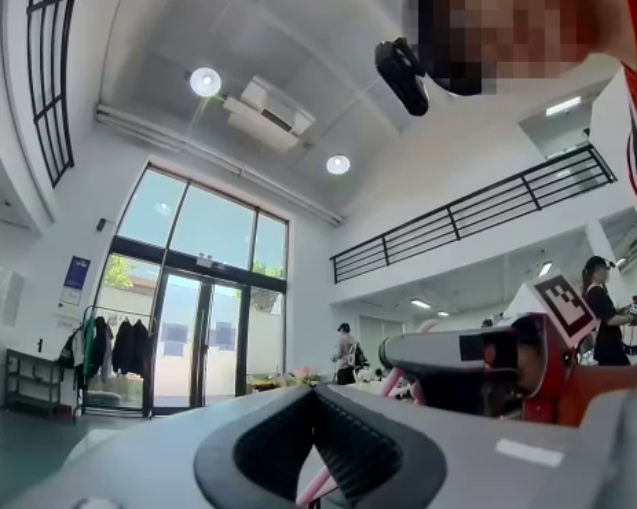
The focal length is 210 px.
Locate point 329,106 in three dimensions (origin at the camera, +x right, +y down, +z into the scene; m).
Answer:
(0.245, -3.256, 4.168)

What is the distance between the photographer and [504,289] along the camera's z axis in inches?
185.59

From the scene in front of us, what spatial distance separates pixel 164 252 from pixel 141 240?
460 mm

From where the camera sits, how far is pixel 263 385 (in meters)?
3.269

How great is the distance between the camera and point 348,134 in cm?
475.9

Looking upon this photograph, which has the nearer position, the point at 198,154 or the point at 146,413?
the point at 146,413

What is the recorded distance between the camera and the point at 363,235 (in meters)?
5.080

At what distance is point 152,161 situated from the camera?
10.821 feet

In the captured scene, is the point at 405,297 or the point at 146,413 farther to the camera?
the point at 405,297

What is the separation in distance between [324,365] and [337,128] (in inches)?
216.16

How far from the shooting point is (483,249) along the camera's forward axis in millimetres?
3086

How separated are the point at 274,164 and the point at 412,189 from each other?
3356mm

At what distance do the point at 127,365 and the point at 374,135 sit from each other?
6490mm

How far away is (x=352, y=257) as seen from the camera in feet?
16.985

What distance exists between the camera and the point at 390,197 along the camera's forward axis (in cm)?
485.3

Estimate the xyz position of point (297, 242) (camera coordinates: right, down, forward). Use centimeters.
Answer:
(-49.9, -28.9, 503.4)

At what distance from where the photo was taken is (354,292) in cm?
475.3

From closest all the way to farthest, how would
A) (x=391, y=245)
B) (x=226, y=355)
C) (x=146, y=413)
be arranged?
(x=146, y=413), (x=226, y=355), (x=391, y=245)

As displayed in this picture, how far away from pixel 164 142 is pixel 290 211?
3.137m

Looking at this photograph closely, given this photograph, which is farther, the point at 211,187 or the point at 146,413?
the point at 211,187

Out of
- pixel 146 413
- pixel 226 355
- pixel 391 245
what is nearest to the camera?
pixel 146 413

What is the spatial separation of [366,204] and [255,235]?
2.889 metres

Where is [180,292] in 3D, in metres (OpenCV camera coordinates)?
(-2.332, 0.585, 3.085)
